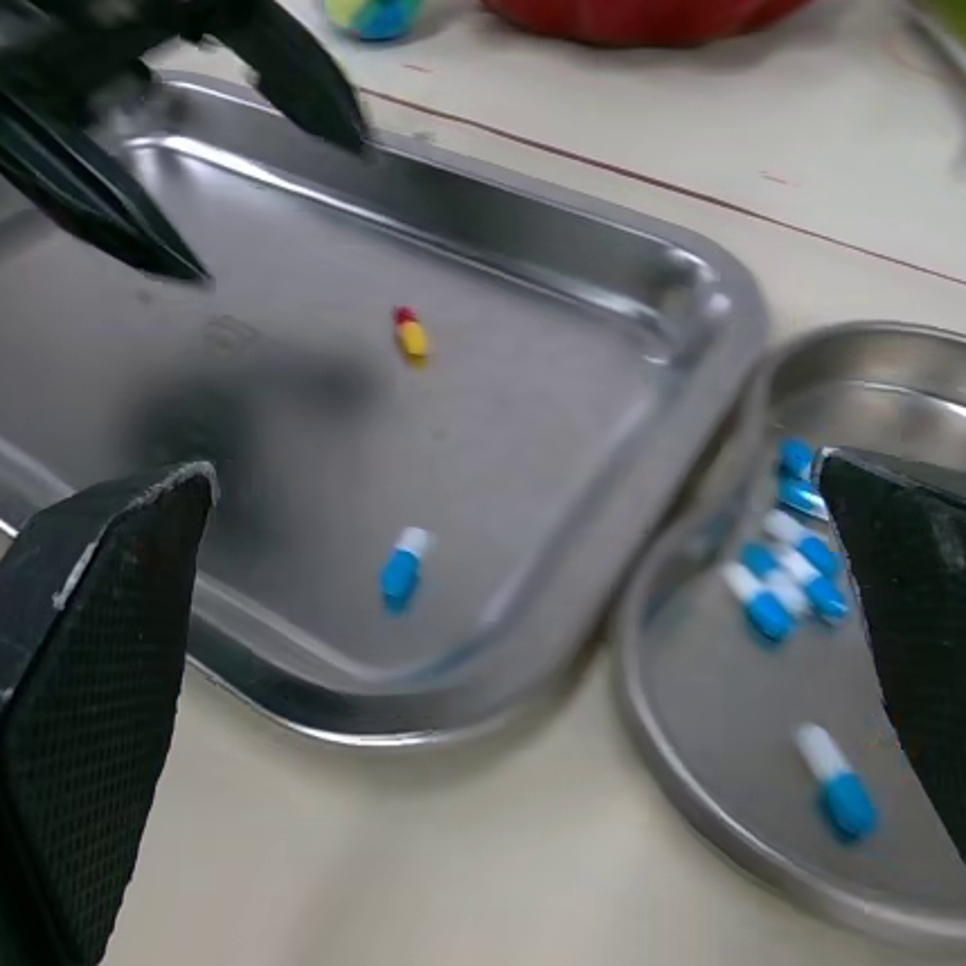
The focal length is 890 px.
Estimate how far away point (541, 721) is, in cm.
19.3
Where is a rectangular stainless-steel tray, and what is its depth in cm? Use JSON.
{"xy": [68, 386], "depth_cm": 27.7}
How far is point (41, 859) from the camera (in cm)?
6.1
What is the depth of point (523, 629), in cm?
19.0
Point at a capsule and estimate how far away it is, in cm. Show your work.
Position in the image: (845, 802)
Opposite edges: (806, 723), (862, 836)
Apparent span = sqrt((862 - 806)**2 + (836 - 723)**2) = 126 px
True span ~ 2.5 cm
Distance = focal length * true span / apparent span = 890 * 2.5 / 126 = 17.7 cm
